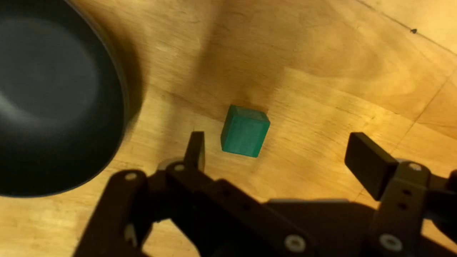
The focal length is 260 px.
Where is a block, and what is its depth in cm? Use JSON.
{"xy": [245, 134], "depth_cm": 24.3}
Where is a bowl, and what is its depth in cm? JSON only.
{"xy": [53, 142], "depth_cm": 24.6}
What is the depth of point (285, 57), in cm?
24.4
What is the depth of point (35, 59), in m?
0.228
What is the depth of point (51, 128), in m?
0.248
